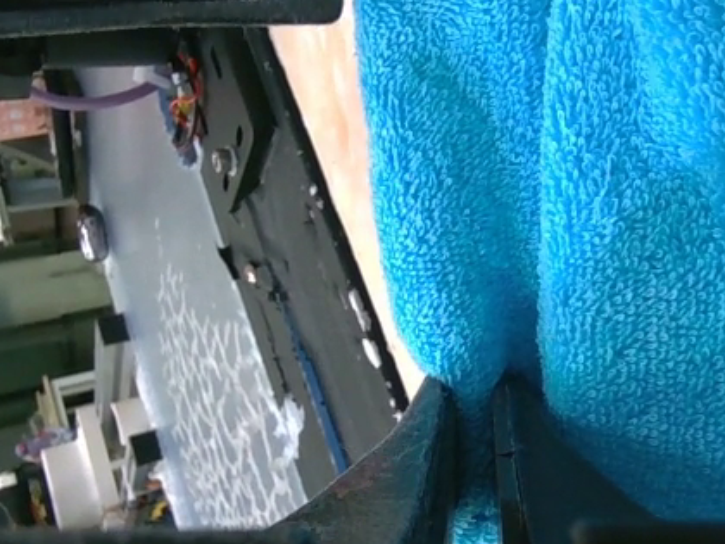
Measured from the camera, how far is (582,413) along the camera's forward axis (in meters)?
0.115

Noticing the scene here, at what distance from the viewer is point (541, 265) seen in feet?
0.400

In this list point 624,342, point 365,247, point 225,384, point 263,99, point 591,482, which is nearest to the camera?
point 591,482

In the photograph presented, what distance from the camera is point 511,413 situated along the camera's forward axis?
0.115 m

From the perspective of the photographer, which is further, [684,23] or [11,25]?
[11,25]

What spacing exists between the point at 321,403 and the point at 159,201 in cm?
25.9

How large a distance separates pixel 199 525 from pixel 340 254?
436 mm

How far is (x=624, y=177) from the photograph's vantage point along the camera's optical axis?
10.5cm

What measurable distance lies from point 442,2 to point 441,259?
4.3 centimetres

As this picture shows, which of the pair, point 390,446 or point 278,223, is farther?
point 278,223

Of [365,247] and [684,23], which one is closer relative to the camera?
[684,23]

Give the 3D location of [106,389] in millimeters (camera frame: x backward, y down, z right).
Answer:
(-879, 129, -274)

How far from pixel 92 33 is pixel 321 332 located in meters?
0.155

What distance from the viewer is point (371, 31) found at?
132 millimetres

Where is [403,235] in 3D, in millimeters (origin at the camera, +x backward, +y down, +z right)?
(-134, -6, 8)

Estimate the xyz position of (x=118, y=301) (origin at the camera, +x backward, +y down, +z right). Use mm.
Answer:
(-788, 29, -233)

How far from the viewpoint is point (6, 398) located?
4.823 metres

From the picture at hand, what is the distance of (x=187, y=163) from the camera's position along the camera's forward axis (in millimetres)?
428

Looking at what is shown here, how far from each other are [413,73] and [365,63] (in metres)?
0.011

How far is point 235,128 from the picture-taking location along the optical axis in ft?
1.050

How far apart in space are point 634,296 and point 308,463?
9.71 inches

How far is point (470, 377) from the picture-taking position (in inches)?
5.13

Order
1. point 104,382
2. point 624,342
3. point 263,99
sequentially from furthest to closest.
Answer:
1. point 104,382
2. point 263,99
3. point 624,342
